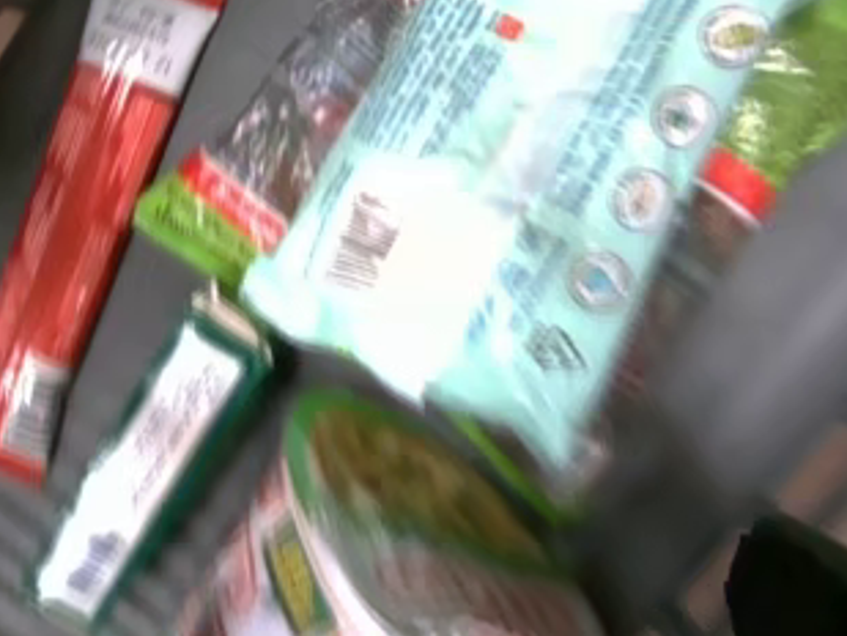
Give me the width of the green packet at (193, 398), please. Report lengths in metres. 0.027 metres
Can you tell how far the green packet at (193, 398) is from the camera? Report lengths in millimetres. 224 millimetres
